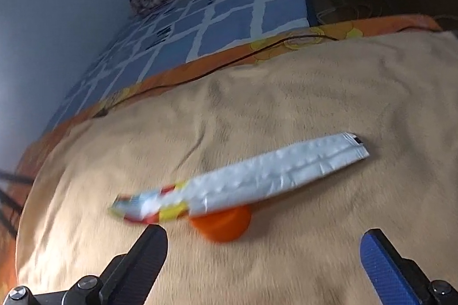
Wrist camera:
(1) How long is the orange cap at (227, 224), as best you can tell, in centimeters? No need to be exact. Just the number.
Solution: 4
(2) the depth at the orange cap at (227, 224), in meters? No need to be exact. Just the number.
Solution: 0.19
